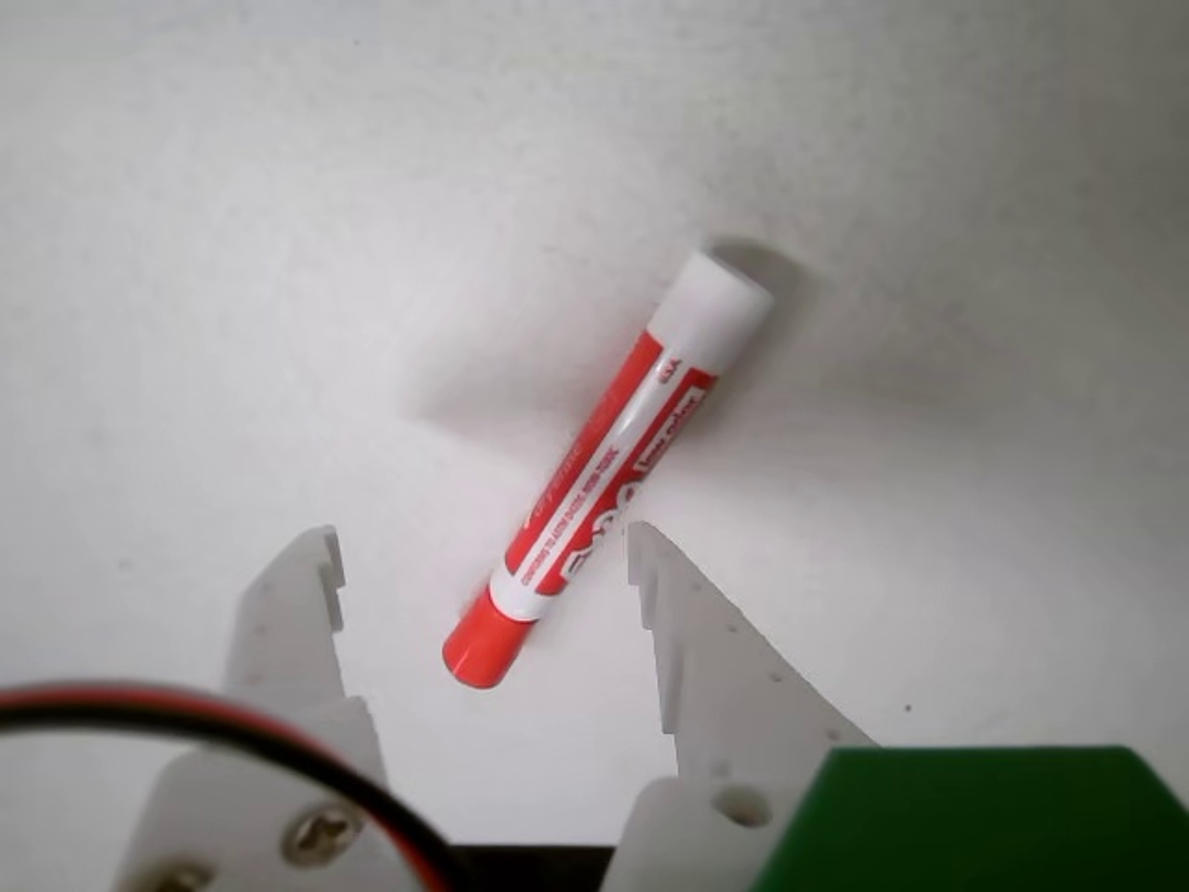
[request] Could you tell me the width of the marker? Answer in cm.
[reply] About 1.4 centimetres, judging by the image.
[request] Say the depth of the marker. Answer in cm.
[reply] Around 10.8 centimetres.
